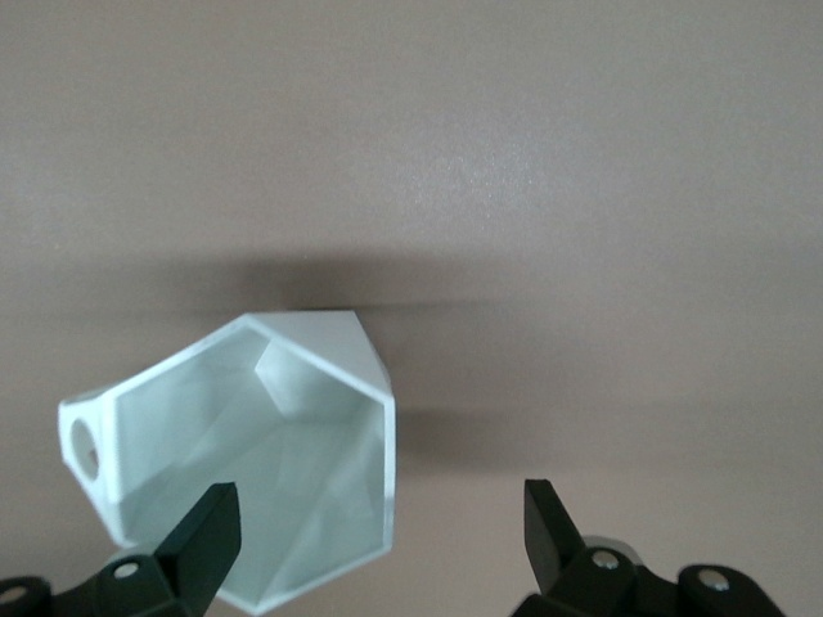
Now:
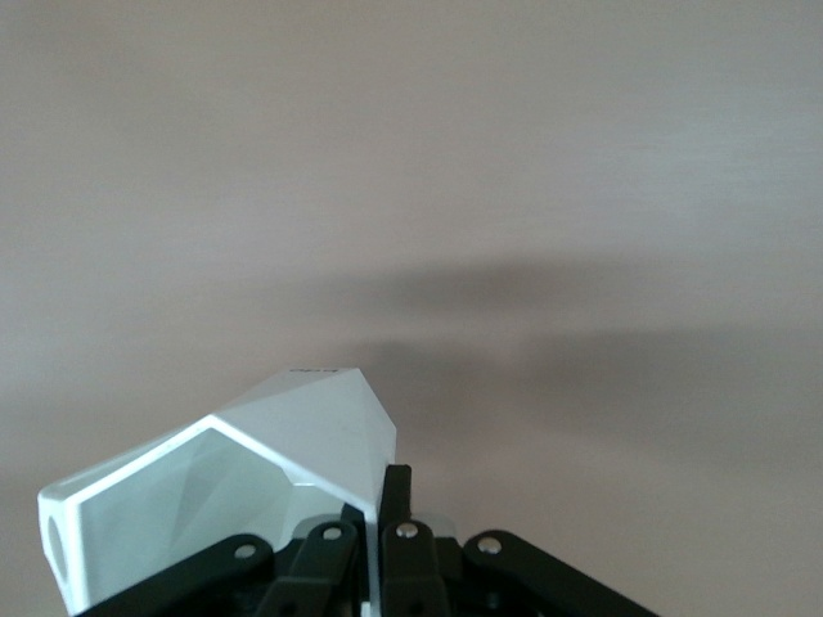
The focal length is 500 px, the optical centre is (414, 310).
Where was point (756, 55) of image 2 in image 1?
out of view
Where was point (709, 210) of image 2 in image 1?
[214, 147]
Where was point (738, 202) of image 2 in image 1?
[245, 140]
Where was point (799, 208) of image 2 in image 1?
[306, 154]
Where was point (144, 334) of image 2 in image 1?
out of view
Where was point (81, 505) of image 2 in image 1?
moved
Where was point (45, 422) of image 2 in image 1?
out of view
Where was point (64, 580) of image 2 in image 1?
moved
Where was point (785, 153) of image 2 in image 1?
[289, 86]
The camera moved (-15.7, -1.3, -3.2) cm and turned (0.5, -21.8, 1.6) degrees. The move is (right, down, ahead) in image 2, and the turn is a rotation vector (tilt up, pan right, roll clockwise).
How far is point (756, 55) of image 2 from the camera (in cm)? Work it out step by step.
In image 1: out of view, so can't triangulate
Depth ~ 24.0 cm
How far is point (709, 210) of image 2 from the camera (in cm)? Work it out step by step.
In image 1: (214, 147)
Lens distortion: small
With the camera's turn undone = (214, 147) rotated by (-0.5, 21.8, -1.6) degrees = (410, 166)
Disparity in x = 410 - 709 = -299 px
Pixels from centre = 410 - 414 = -4 px
Depth = (focal length * move right - pixels from centre * move ahead) / disparity = (500 * (-15.7) - (-4) * (-3.2)) / (-299) = (-7850 - 12.8) / (-299) = -7862.8 / (-299) = 26.3 cm
